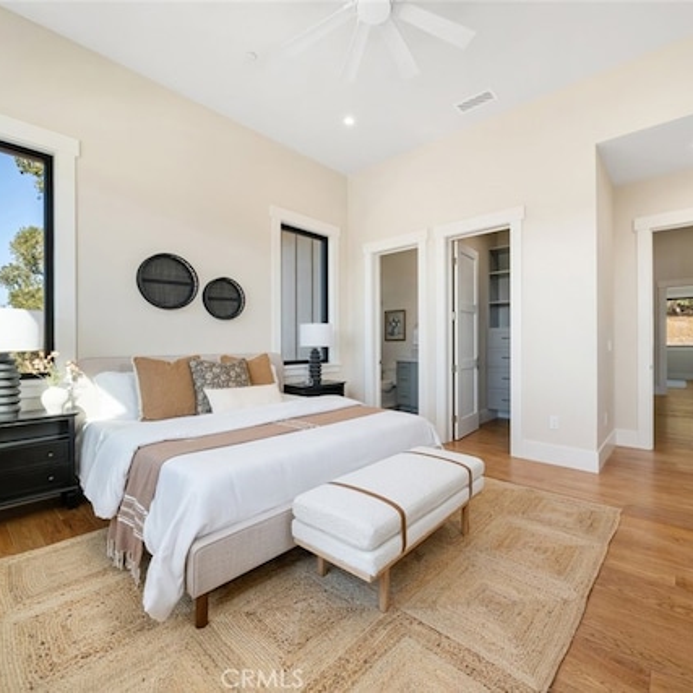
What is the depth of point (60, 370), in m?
2.67
